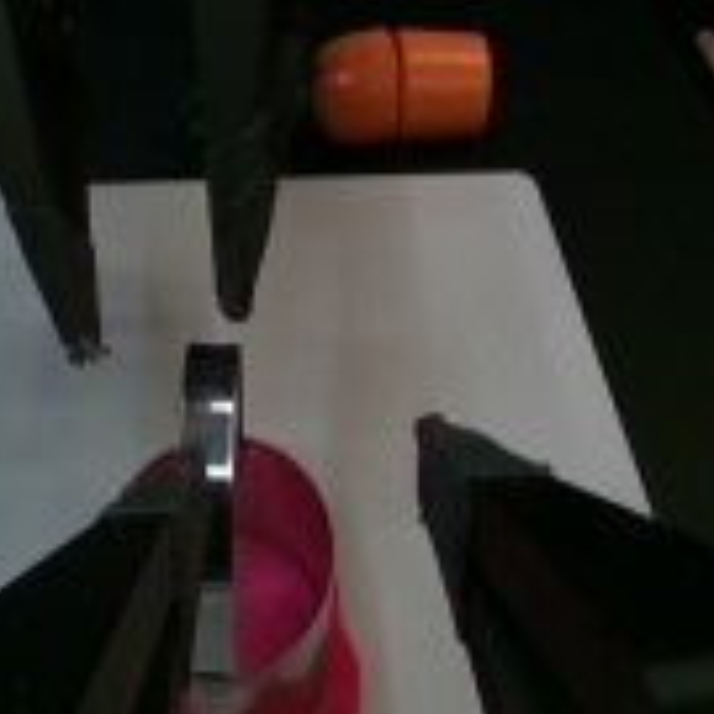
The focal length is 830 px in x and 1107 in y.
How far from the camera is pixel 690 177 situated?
376 mm

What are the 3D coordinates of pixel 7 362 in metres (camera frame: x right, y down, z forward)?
(-0.123, 0.001, 0.283)

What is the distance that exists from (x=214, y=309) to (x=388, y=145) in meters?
0.111

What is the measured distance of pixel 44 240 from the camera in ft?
0.621

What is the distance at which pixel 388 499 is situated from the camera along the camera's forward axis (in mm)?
263

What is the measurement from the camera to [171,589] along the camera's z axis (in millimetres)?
112

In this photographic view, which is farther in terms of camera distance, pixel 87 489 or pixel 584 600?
pixel 87 489

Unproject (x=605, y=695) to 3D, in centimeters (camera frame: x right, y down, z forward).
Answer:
(2.4, 2.5, 8.3)

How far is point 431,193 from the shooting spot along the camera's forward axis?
356 millimetres

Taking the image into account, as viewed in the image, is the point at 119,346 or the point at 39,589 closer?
the point at 39,589

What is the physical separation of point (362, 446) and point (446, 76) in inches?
5.63

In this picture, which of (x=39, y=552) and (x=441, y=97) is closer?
(x=39, y=552)

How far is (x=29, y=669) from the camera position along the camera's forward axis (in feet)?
0.251

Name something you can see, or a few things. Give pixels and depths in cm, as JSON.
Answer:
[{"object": "mid-frame cutter", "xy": [219, 452], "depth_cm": 14.6}]

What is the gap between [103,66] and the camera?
0.399 meters

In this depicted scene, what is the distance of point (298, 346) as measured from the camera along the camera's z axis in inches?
11.76

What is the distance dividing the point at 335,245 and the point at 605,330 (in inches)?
4.16

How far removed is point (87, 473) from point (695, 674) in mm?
218
